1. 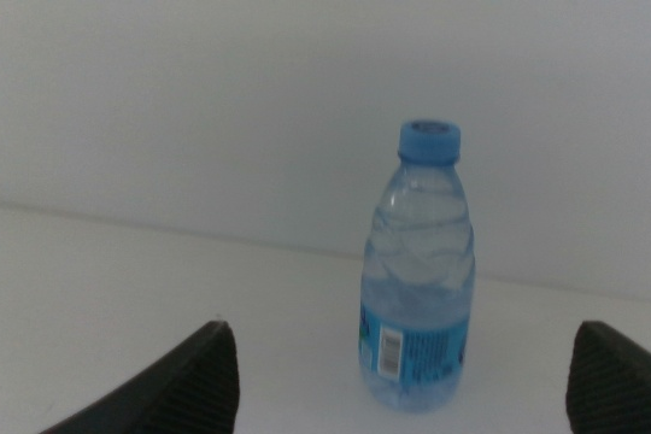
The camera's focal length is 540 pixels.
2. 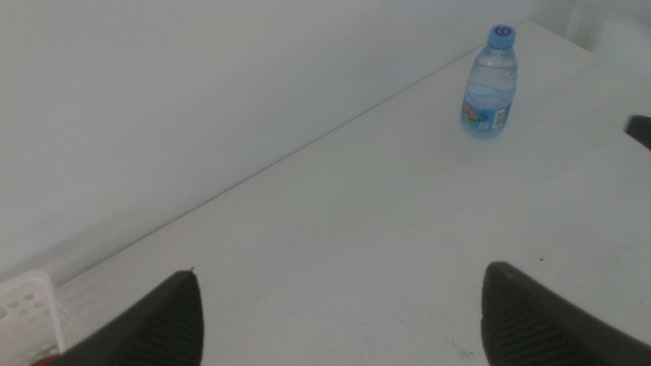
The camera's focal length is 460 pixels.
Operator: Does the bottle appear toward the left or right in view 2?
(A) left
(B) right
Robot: B
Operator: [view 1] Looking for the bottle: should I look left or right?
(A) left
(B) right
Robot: B
